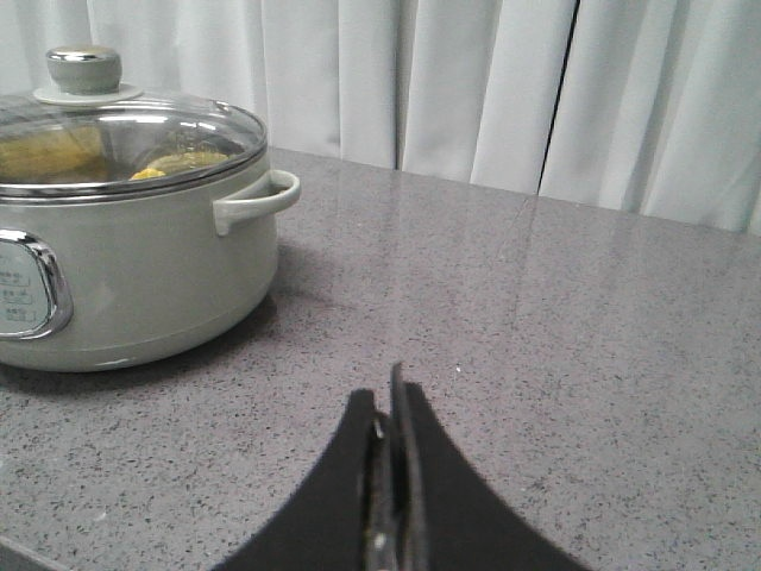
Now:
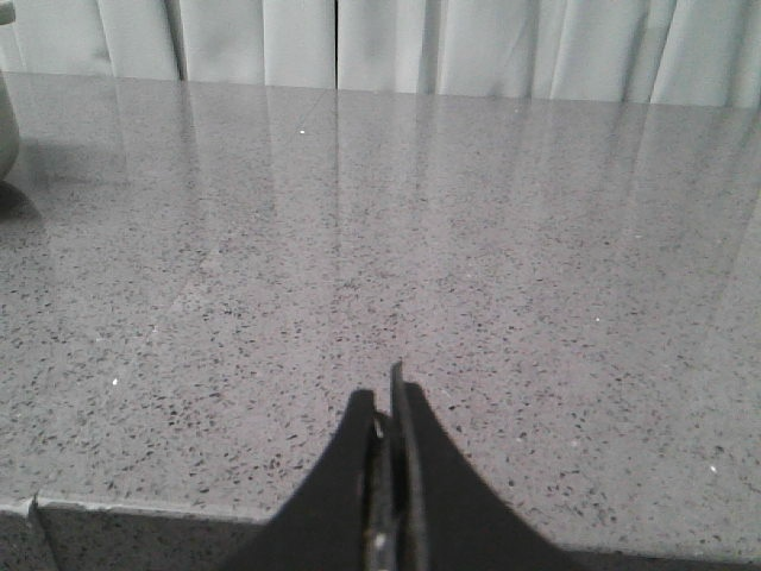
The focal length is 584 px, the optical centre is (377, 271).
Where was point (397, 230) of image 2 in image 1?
[588, 413]
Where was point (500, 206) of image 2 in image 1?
[697, 398]
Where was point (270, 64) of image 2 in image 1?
[478, 166]
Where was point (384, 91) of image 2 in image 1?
[586, 204]
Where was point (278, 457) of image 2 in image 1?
out of view
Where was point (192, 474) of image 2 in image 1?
out of view
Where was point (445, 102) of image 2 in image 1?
[649, 224]
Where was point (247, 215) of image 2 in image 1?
[450, 366]
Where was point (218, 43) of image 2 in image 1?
[434, 142]
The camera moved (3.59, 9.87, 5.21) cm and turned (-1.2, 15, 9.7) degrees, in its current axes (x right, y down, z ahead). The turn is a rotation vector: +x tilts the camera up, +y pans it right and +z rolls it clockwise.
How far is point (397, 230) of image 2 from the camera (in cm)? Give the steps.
Match in image 1: (588, 413)
Lens distortion: small
Without the rotation = (588, 413) rotated by (1.2, -15, -9.7) degrees = (445, 369)
Parallax in y = 369 - 230 = 139 px
Pixels from centre = 369 - 271 = 98 px
Depth = (focal length * move down - pixels from centre * move ahead) / parallax = (584 * 9.87 - 98 * 5.21) / 139 = (5764.08 - 510.58) / 139 = 5253.5 / 139 = 37.8 cm
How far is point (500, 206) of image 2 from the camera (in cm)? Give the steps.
Match in image 1: (697, 398)
Lens distortion: small
Without the rotation = (697, 398) rotated by (1.2, -15, -9.7) degrees = (533, 335)
Parallax in y = 335 - 206 = 129 px
Pixels from centre = 335 - 271 = 64 px
Depth = (focal length * move down - pixels from centre * move ahead) / parallax = (584 * 9.87 - 64 * 5.21) / 129 = (5764.08 - 333.44) / 129 = 5430.64 / 129 = 42.1 cm
